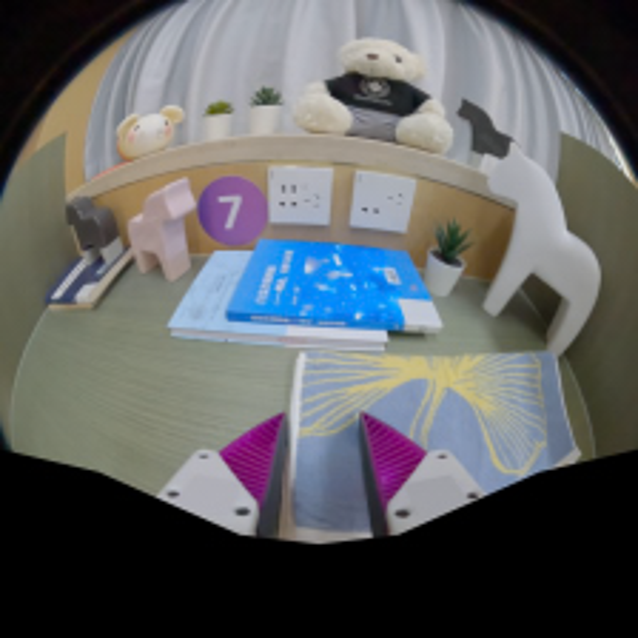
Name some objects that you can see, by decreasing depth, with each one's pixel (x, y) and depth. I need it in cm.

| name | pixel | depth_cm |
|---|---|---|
| purple round sticker | [232, 212] | 34.3 |
| white power socket | [297, 195] | 32.0 |
| white power socket | [380, 200] | 32.0 |
| small potted succulent | [445, 266] | 31.0 |
| blue book | [283, 283] | 29.5 |
| pink animal figurine | [155, 234] | 28.4 |
| light blue book | [200, 314] | 26.5 |
| light blue book | [502, 417] | 18.2 |

